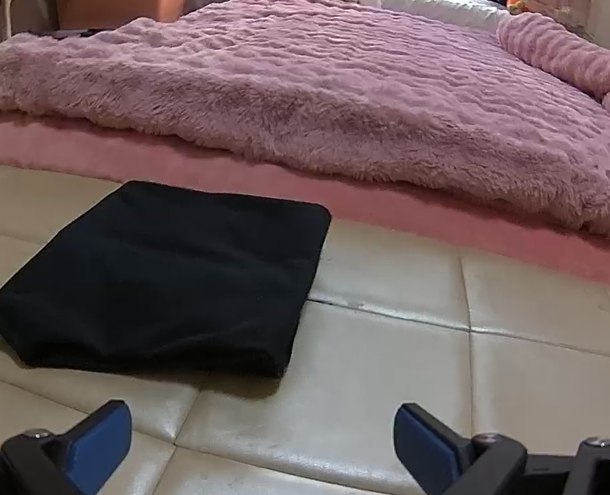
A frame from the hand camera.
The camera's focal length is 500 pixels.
[request] the depth at point (93, 62) (millimeters)?
[reply] 617 mm.
[request] the depth at point (289, 119) (millimeters)?
[reply] 598 mm.
[request] the depth at point (477, 162) (millimeters)?
[reply] 574 mm.
[request] the depth at point (107, 432) (millimeters)?
[reply] 111 mm.
